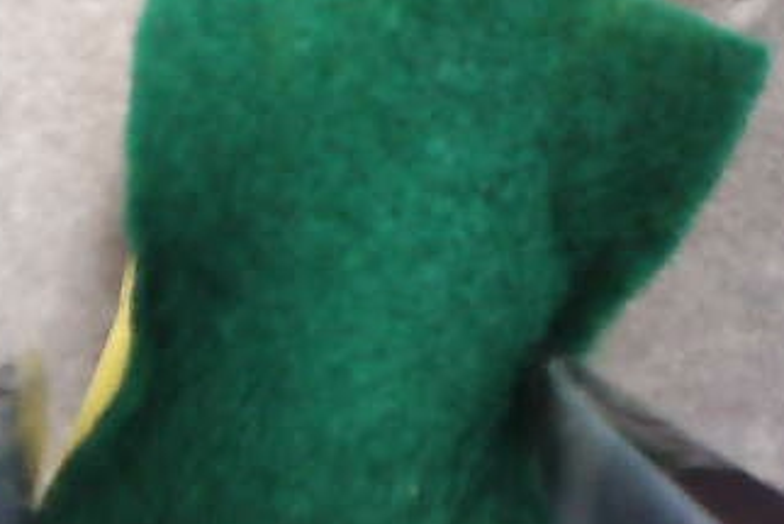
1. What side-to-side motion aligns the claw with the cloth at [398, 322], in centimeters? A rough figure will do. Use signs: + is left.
-1
